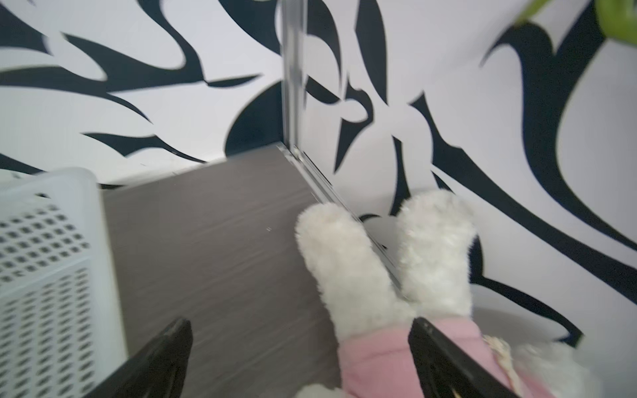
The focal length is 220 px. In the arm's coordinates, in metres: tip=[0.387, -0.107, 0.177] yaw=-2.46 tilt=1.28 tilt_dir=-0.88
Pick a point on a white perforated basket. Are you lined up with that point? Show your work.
White perforated basket: pixel (45, 261)
Spot straight below the gripper: (309, 393)
Error right in the picture ≈ -0.302 m
Error up in the picture ≈ 0.102 m
Picture right, in the arm's axes = (cos(yaw), sin(yaw)) = (cos(-2.46), sin(-2.46)) = (-0.777, -0.630)
Picture up, in the arm's axes = (-sin(yaw), cos(yaw)) = (0.630, -0.777)
Move = error right × picture right + error up × picture up = -0.302 × (-0.777, -0.630) + 0.102 × (0.630, -0.777) = (0.299, 0.111) m
Target = tip + move = (0.387, -0.107) + (0.299, 0.111) = (0.686, 0.004) m
Length of the move = √(0.299² + 0.111²) = 0.319 m
Lined up (within 0.02 m)? 0.319 ≥ 0.02, so no
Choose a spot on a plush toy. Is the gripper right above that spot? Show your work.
Plush toy: pixel (348, 275)
Spot straight below the gripper: (309, 393)
Error right in the picture ≈ 0.034 m
Error up in the picture ≈ 0.066 m
Picture right, in the arm's axes = (cos(yaw), sin(yaw)) = (cos(-2.46), sin(-2.46)) = (-0.777, -0.630)
Picture up, in the arm's axes = (-sin(yaw), cos(yaw)) = (0.630, -0.777)
Move = error right × picture right + error up × picture up = 0.034 × (-0.777, -0.630) + 0.066 × (0.630, -0.777) = (0.015, -0.073) m
Target = tip + move = (0.387, -0.107) + (0.015, -0.073) = (0.402, -0.180) m
Length of the move = √(0.015² + (-0.073)²) = 0.075 m
Lined up (within 0.02 m)? 0.075 ≥ 0.02, so no
